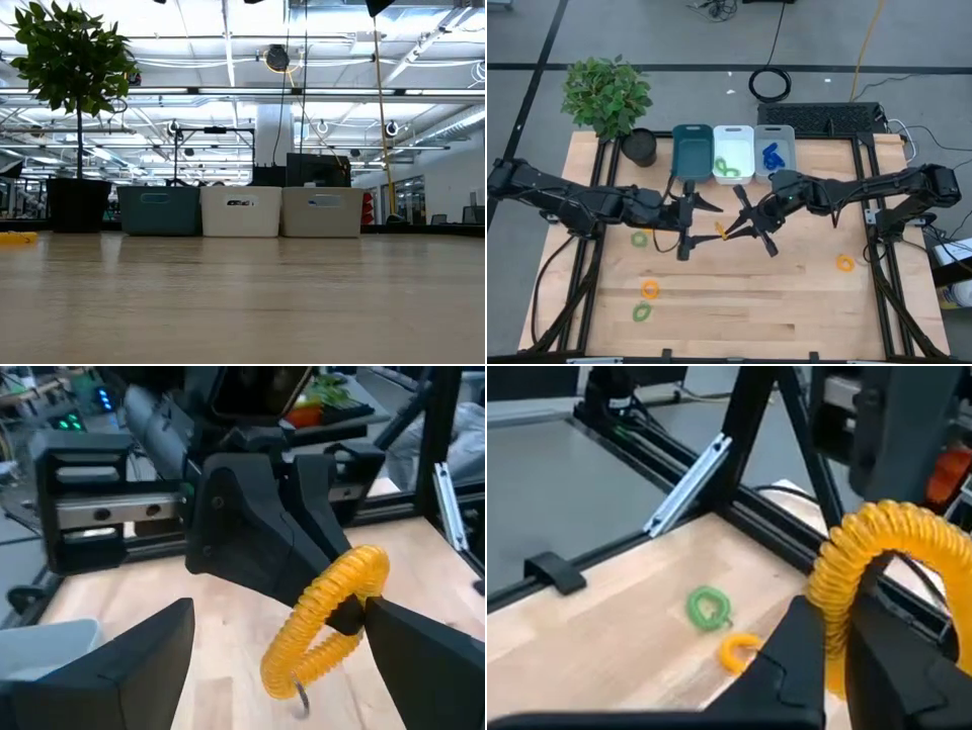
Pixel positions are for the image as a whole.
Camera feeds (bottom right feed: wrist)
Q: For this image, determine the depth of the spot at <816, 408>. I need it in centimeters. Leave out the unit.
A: 18.0
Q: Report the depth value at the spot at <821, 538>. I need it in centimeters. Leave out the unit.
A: 62.7
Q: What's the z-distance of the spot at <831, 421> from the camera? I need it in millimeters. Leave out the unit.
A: 188
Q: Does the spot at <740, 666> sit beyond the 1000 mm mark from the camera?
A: No
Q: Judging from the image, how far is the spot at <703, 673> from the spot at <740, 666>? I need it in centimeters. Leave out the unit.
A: 3.4
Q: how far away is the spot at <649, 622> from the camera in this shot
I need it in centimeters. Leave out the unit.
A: 46.7
